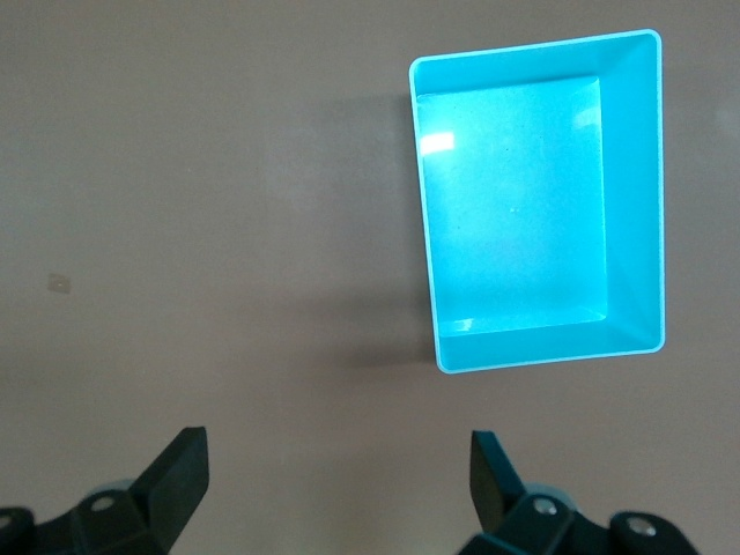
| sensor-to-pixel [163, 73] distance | 0.527 m |
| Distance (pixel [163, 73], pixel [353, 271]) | 0.326 m |
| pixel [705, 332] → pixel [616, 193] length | 0.223 m |
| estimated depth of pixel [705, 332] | 0.563 m |
